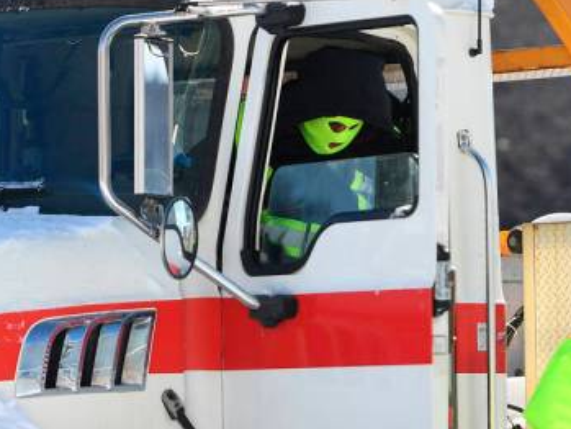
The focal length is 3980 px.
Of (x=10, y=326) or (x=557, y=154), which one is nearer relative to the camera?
(x=10, y=326)

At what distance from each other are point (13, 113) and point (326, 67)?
3.45ft

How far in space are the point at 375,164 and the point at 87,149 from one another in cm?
85

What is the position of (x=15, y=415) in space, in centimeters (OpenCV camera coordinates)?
(-70, 52, 1030)

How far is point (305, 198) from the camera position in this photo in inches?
451

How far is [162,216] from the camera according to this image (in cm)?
1031

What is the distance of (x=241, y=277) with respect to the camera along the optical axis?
36.9 ft

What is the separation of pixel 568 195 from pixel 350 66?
171ft

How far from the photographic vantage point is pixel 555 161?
2481 inches

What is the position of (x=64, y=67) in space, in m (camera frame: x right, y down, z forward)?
(-0.63, -0.42, 11.40)

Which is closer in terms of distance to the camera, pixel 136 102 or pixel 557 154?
pixel 136 102

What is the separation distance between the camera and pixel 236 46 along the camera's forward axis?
11.4 m

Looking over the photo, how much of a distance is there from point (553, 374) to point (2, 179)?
1.94 meters

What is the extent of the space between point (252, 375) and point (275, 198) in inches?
23.0

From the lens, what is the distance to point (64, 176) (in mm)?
11173

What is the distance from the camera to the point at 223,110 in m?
11.4

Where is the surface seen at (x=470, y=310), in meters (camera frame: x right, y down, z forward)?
(0.53, 0.28, 11.46)

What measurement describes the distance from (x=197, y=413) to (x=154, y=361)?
0.26 meters

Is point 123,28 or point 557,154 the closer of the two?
point 123,28

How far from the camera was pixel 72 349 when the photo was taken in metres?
10.7

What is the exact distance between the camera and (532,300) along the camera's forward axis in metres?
13.1
